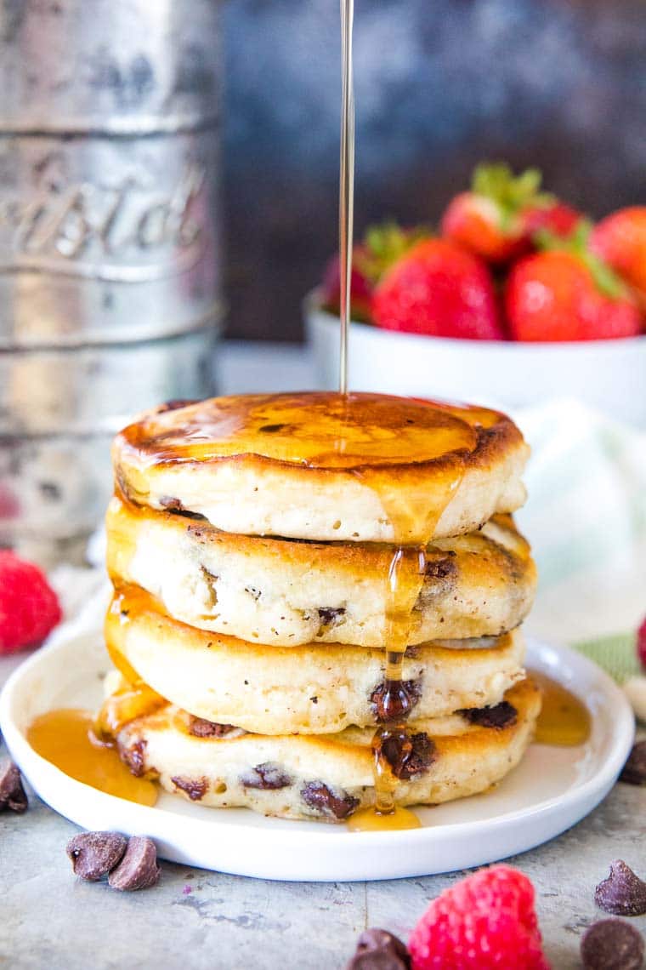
| real length of the pancake at pixel 316,580 | 9.2 centimetres |
| the chocolate chip at pixel 95,853 distance to camera | 39.2 centimetres |
| estimated depth of the chocolate chip pancake at pixel 328,761 | 41.2 centimetres |
| true length of the chocolate chip pancake at pixel 328,761 | 8.8 centimetres |
| breadth of the stack of pancakes at pixel 314,598 | 9.5 centimetres |
| dist the pancake at pixel 316,580 to the chocolate chip pancake at pixel 328,761 | 4.1 centimetres |
| object width the chocolate chip at pixel 95,853 | 1.2 centimetres |
